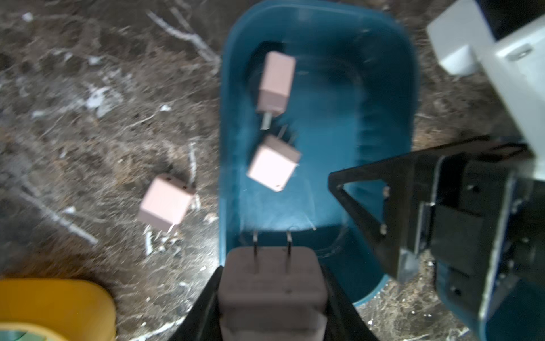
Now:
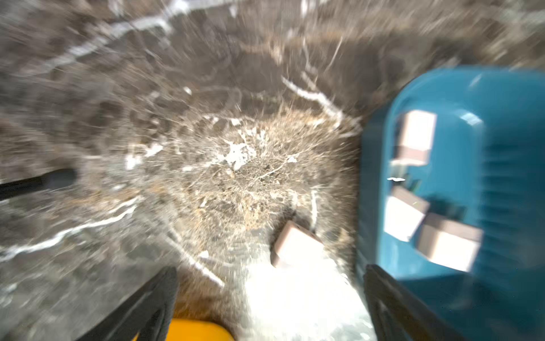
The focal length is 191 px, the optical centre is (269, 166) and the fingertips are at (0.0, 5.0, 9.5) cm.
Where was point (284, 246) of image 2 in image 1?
[146, 197]
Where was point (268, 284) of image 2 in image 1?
[147, 239]
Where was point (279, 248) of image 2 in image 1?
[143, 202]
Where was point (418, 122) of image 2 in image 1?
[277, 65]
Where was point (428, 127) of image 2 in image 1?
[287, 71]
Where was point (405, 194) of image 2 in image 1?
[275, 142]
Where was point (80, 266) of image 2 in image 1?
out of view
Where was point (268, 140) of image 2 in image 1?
[136, 85]
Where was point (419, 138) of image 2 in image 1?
[279, 82]
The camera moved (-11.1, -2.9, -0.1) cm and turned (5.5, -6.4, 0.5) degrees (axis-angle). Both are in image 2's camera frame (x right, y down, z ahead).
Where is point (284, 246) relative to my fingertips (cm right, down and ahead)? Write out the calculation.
Match in image 1: (146, 197)
Lens distortion: small
Without the rotation = (146, 197) rotated by (-5.5, 6.4, -0.5) degrees = (173, 215)
Parallax in x = 173 - 284 = -111 px
Pixels from centre = 173 - 269 = -96 px
Depth = (focal length * move right - pixels from centre * move ahead) / parallax = (191 * (-11.1) - (-96) * (-0.1)) / (-111) = (-2120.1 - 9.6) / (-111) = -2129.7 / (-111) = 19.2 cm
Right of the camera ≈ 1.5 cm
Down from the camera ≈ 7.5 cm
From the fingertips = (right, down, depth) - fingertips = (1.5, 7.5, 19.2) - (0.0, 5.0, 9.5) = (1.5, 2.5, 9.7) cm
Between the fingers? no
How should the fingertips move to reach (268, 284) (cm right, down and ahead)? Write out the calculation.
Match in image 1: (147, 239)
Lens distortion: small
Without the rotation = (147, 239) rotated by (-5.5, 6.4, -0.5) degrees = (172, 256)
Parallax in x = 172 - 268 = -96 px
Pixels from centre = 172 - 269 = -97 px
Depth = (focal length * move right - pixels from centre * move ahead) / parallax = (191 * (-11.1) - (-97) * (-0.1)) / (-96) = (-2120.1 - 9.7) / (-96) = -2129.8 / (-96) = 22.2 cm
Right of the camera ≈ -0.1 cm
Down from the camera ≈ 12.8 cm
From the fingertips = (right, down, depth) - fingertips = (-0.1, 12.8, 22.2) - (0.0, 5.0, 9.5) = (-0.1, 7.8, 12.7) cm
Between the fingers? no
